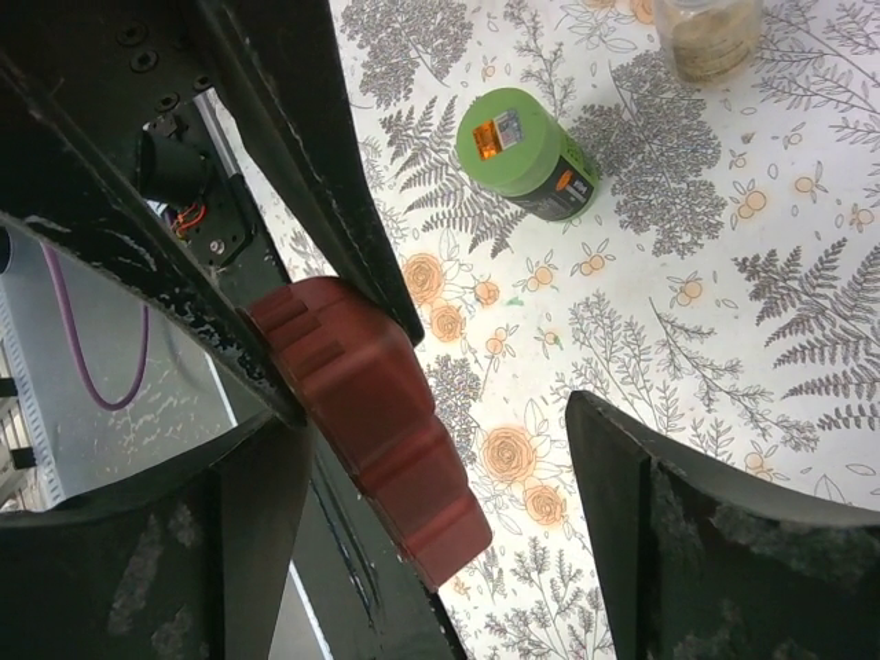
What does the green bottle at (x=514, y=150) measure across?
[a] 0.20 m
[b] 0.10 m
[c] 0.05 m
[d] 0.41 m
c
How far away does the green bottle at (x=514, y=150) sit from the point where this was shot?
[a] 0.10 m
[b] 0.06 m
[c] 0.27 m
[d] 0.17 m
c
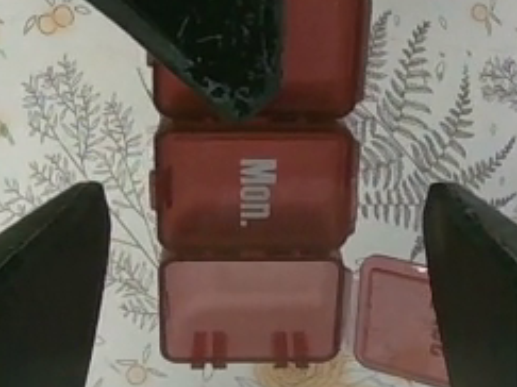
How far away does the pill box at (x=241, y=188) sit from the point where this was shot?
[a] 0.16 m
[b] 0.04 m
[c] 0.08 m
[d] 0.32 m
a
